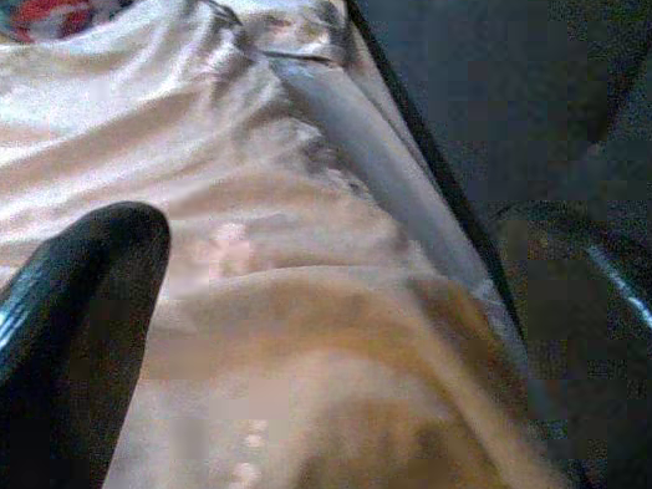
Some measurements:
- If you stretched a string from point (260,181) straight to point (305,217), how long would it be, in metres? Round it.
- Around 0.05 metres
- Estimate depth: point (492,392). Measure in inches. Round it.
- Around 9 inches
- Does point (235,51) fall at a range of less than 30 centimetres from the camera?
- No
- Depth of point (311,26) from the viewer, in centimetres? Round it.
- Around 67 centimetres
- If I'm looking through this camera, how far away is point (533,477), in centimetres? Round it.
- Around 22 centimetres
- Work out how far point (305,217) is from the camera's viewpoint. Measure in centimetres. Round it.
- Around 31 centimetres
